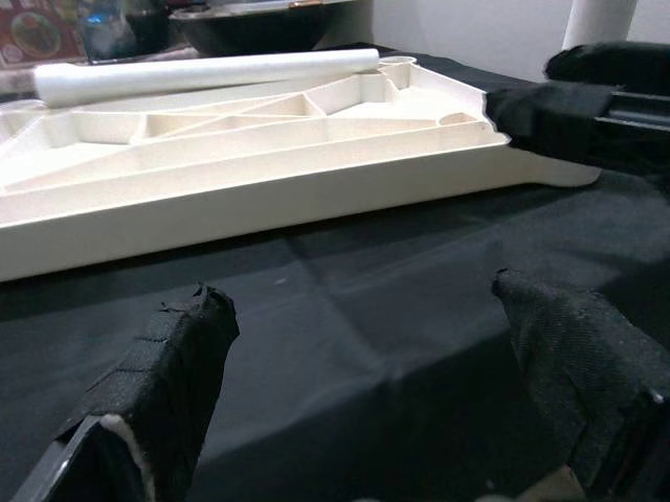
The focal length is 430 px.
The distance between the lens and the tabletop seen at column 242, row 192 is 231 mm.
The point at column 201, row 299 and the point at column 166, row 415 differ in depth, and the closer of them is the point at column 166, row 415.
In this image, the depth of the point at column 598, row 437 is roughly 68 mm.
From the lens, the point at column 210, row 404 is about 87 mm away.
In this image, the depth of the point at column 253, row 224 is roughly 244 mm.
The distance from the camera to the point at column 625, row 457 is 63 mm.
